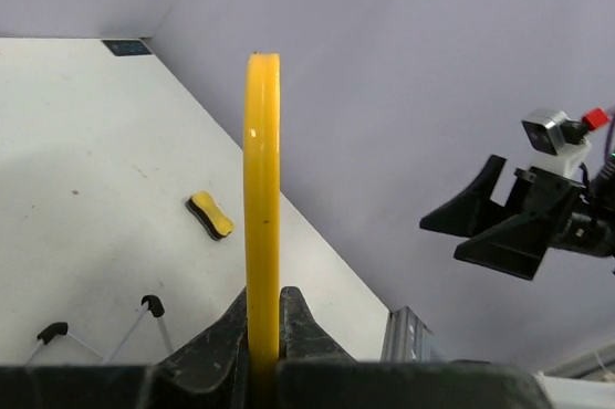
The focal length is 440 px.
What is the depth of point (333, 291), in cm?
76.5
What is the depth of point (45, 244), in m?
0.42
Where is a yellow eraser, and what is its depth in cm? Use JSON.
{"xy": [202, 206], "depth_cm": 60.2}
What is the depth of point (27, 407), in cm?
3.2
